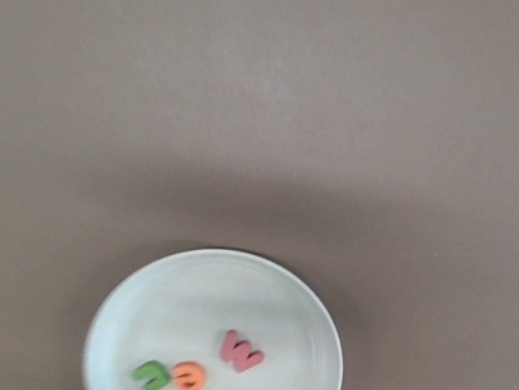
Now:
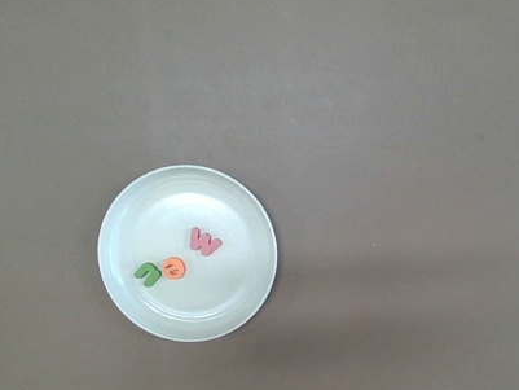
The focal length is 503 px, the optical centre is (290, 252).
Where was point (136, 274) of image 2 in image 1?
[134, 374]
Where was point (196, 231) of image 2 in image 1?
[230, 335]
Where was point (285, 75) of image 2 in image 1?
[411, 150]
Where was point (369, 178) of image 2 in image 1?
[483, 311]
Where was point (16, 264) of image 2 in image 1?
out of view
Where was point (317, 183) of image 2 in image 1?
[414, 304]
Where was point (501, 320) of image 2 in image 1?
out of view
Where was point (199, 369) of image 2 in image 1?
out of view
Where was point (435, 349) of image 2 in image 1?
out of view
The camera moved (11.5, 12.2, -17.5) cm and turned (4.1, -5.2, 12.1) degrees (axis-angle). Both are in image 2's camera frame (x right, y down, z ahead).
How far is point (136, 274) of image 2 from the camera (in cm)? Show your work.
Match in image 1: (134, 374)
Lens distortion: small
With the camera's turn undone = (134, 374) rotated by (-4.1, 5.2, -12.1) degrees = (212, 435)
Disparity in y = 435 - 274 = 161 px
Pixels from centre = 435 - 252 = 183 px
Depth = (focal length · move down - pixels from centre · move ahead) / disparity = (503 · 12.2 - 183 · (-17.5)) / 161 = (6136.6 - (-3202.5)) / 161 = 9339.1 / 161 = 58.0 cm
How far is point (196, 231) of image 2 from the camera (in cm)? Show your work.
Match in image 1: (230, 335)
Lens distortion: small
With the camera's turn undone = (230, 335) rotated by (-4.1, 5.2, -12.1) degrees = (298, 378)
Disparity in y = 378 - 231 = 147 px
Pixels from centre = 378 - 252 = 126 px
Depth = (focal length · move down - pixels from centre · move ahead) / disparity = (503 · 12.2 - 126 · (-17.5)) / 147 = (6136.6 - (-2205)) / 147 = 8341.6 / 147 = 56.7 cm
